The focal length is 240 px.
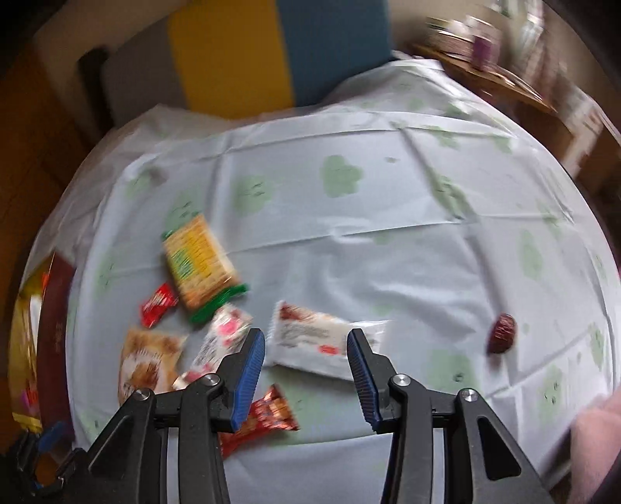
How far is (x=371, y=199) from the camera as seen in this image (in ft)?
0.726

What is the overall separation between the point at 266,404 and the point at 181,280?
123mm

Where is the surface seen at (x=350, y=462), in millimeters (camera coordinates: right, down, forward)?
(31, 132, 123)

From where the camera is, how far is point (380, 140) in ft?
0.859

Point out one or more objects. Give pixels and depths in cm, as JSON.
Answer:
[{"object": "tabletop", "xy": [388, 186], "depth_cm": 22.7}, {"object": "red foil packet", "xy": [267, 410], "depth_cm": 13.6}, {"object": "white wrapped bar", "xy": [314, 341], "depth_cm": 15.9}, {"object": "dark red date", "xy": [501, 333], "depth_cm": 13.1}, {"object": "tan bread packet", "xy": [149, 360], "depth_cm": 15.2}, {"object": "small red candy", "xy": [158, 304], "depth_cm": 18.8}]

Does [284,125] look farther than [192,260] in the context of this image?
Yes

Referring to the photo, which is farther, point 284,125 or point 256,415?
point 284,125

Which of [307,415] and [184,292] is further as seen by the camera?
[184,292]

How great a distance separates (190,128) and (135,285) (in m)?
0.603

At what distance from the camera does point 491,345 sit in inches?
5.40

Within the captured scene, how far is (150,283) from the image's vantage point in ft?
0.682

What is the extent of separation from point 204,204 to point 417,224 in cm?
22.6

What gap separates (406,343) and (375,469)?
0.097m

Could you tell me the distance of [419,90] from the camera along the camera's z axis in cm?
42.2

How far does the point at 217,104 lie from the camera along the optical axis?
64.0cm

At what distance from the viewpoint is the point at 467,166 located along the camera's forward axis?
23.0cm

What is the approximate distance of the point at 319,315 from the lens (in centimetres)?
16.8

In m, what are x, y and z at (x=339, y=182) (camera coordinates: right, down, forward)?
(0.036, -0.093, 0.236)
